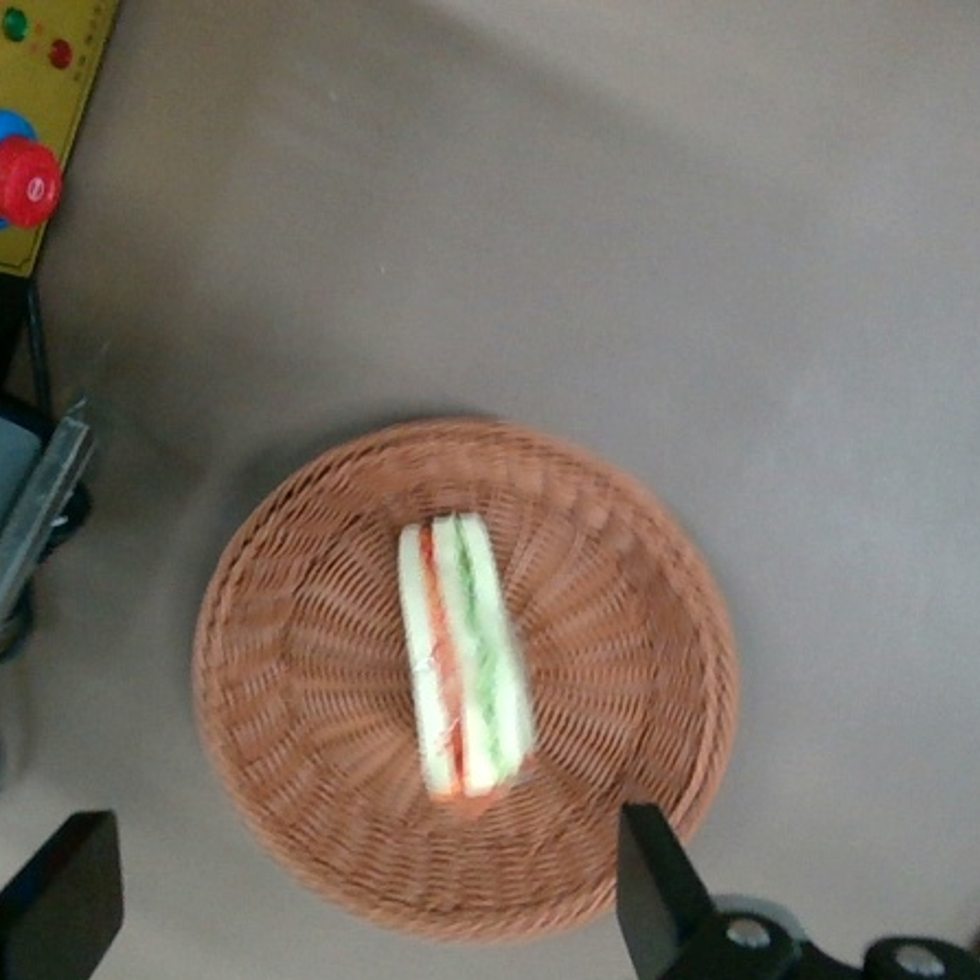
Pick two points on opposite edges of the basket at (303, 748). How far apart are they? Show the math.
Actual span ≈ 29.2 cm
Opposite edges: (267, 847), (663, 507)
Span in the image = √((663 - 267)² + (847 - 507)²) = 522 px
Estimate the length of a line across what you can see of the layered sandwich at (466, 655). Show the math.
Actual span ≈ 5.6 cm
Opposite edges: (408, 663), (519, 649)
Span in the image = √((519 - 408)² + (663 - 649)²) = 112 px
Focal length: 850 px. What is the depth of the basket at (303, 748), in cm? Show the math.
Depth = focal length × actual span / span in the image = 850 × 29.2 / 522 = 47.5 cm
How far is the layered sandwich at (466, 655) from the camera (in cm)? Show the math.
Depth = focal length × actual span / span in the image = 850 × 5.6 / 112 = 42.5 cm
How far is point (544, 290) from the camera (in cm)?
46.9
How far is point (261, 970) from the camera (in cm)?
55.9
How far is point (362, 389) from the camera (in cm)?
48.7
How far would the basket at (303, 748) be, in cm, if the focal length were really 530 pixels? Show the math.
Depth = focal length × actual span / span in the image = 530 × 29.2 / 522 = 29.6 cm
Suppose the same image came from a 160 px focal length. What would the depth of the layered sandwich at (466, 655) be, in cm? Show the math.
Depth = focal length × actual span / span in the image = 160 × 5.6 / 112 = 8.0 cm
